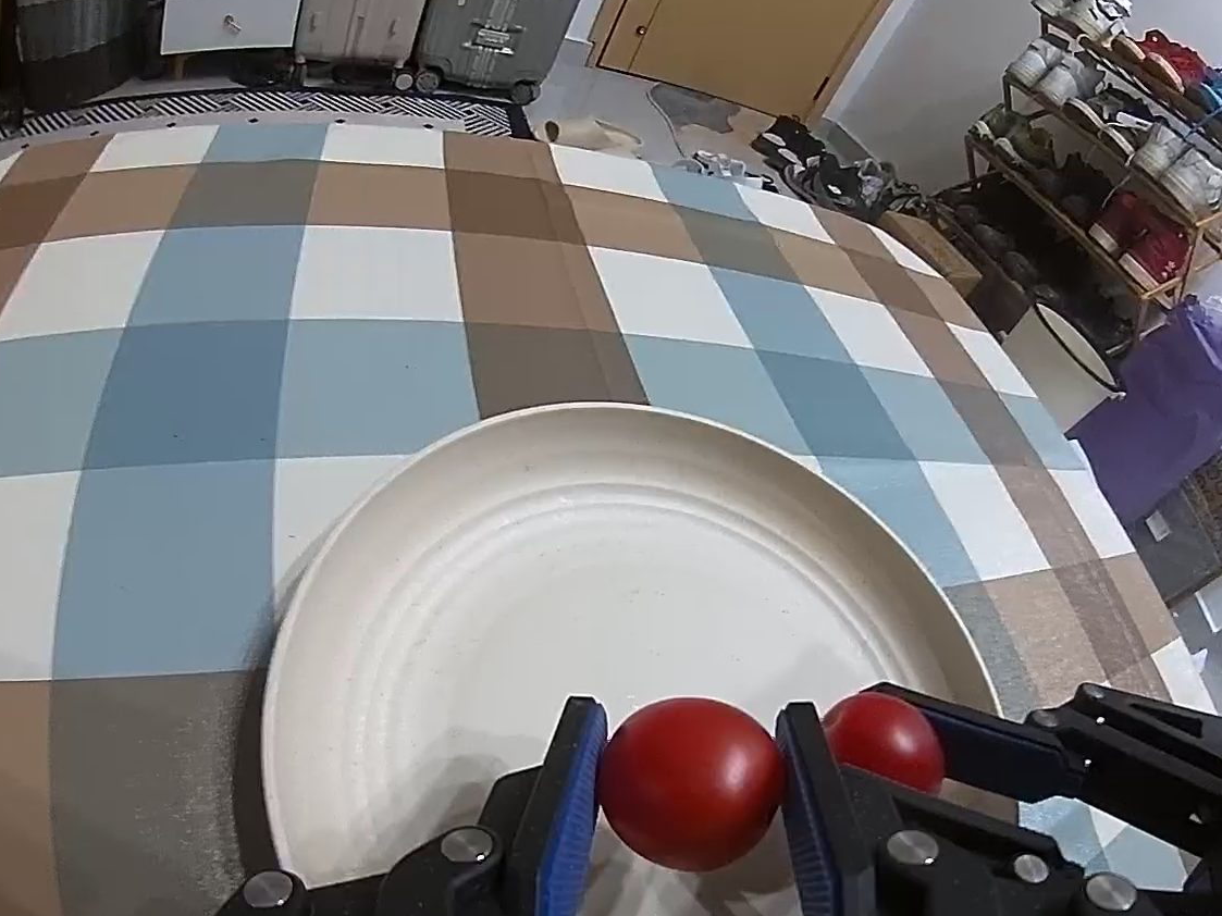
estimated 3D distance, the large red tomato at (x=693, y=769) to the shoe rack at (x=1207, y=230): 159.4 centimeters.
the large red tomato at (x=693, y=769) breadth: 3.1 centimeters.
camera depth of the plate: 18.8 centimeters.
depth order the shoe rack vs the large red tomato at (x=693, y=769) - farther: The shoe rack.
